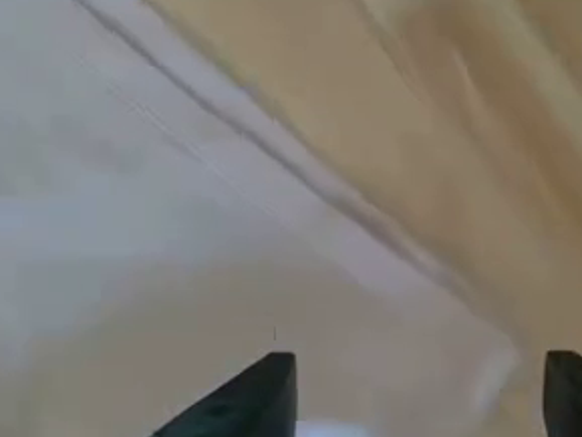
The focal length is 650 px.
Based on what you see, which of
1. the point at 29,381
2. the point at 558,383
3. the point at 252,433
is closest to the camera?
the point at 252,433

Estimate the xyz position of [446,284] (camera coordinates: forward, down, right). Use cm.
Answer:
(19.0, 2.0, 4.6)

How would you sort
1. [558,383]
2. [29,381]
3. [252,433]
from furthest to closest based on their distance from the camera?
[29,381] → [558,383] → [252,433]

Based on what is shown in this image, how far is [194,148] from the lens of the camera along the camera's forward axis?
0.637 feet

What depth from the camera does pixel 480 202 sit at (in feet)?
0.64

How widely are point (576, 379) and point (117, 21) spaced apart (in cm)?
16.2

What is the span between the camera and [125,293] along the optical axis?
0.19m

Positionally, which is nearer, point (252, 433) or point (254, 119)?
point (252, 433)

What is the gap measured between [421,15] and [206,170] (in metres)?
0.08

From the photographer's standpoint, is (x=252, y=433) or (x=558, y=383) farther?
(x=558, y=383)

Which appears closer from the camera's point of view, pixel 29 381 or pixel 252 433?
pixel 252 433

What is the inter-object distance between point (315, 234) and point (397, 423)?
60 millimetres

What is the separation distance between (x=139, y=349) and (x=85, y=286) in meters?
0.02

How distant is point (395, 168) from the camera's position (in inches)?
7.67

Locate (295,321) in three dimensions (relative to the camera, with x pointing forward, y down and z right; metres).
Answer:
(0.187, 0.029, 0.002)

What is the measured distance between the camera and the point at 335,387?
0.18 meters

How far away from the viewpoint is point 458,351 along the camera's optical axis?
187mm

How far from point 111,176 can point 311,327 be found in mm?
70

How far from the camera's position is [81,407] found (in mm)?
182

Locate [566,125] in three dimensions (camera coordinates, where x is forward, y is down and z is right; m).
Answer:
(0.198, -0.029, 0.086)

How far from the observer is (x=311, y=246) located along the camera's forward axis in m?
0.19

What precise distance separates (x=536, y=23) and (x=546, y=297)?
0.282 feet

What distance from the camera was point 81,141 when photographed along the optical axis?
0.19 meters
